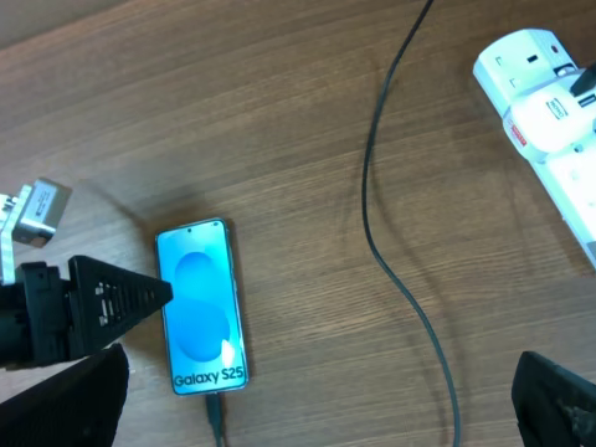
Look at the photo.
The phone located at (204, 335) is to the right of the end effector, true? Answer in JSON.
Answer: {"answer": false}
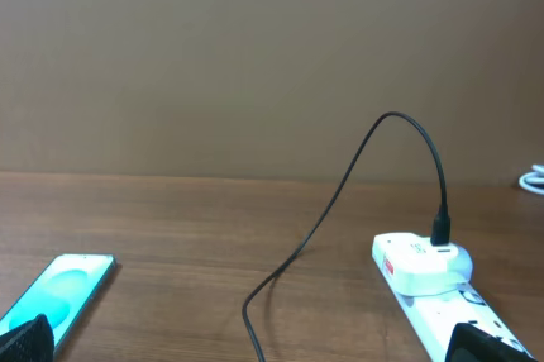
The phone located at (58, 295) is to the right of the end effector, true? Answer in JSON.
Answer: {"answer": false}
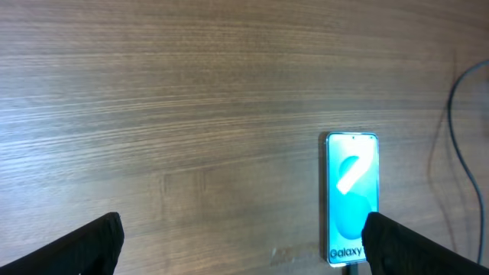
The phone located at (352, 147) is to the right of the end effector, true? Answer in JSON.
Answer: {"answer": true}
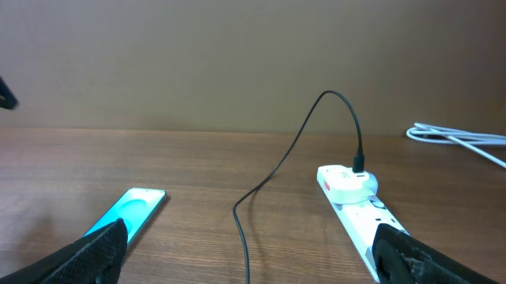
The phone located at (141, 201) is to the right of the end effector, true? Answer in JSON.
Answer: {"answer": false}
